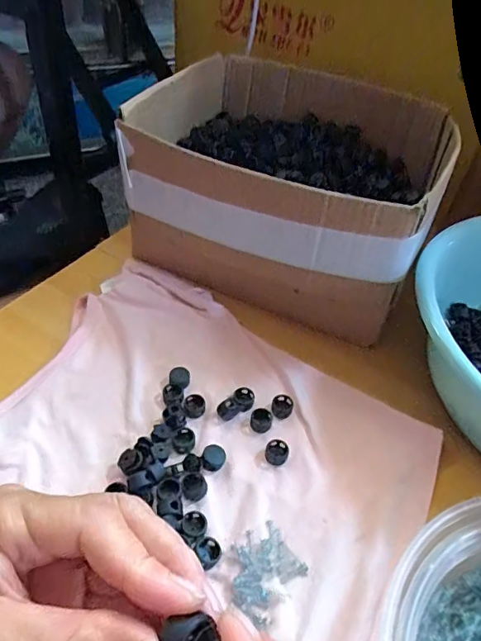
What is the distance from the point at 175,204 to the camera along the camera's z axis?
0.415 meters

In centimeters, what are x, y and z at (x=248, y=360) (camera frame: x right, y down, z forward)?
(0.7, 3.5, 41.3)

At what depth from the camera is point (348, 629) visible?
27.9 cm

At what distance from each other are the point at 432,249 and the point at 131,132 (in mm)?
272

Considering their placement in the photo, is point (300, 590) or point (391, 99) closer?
point (300, 590)

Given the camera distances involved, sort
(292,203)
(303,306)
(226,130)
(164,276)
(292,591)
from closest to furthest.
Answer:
1. (292,591)
2. (292,203)
3. (303,306)
4. (164,276)
5. (226,130)

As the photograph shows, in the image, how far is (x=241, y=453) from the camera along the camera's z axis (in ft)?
1.170

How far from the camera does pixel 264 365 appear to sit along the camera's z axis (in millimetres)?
411

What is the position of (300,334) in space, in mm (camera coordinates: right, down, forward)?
(57, 13, 451)

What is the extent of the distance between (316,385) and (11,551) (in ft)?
0.897

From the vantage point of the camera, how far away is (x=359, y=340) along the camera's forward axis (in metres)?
0.439

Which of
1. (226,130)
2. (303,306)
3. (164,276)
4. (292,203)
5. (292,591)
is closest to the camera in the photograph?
(292,591)

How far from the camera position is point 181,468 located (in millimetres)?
337

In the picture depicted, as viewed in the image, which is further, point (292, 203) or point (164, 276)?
point (164, 276)

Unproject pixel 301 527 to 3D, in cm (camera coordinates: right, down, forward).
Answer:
(4.1, 13.9, 31.8)

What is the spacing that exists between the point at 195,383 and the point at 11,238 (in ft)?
1.077

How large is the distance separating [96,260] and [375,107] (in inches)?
13.21

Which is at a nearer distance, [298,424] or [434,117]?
[298,424]

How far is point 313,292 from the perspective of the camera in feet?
1.355

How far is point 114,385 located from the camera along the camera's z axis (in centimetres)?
38.5

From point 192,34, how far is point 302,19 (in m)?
0.169

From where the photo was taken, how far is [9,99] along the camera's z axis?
827 mm

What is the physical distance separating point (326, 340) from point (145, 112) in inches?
10.56
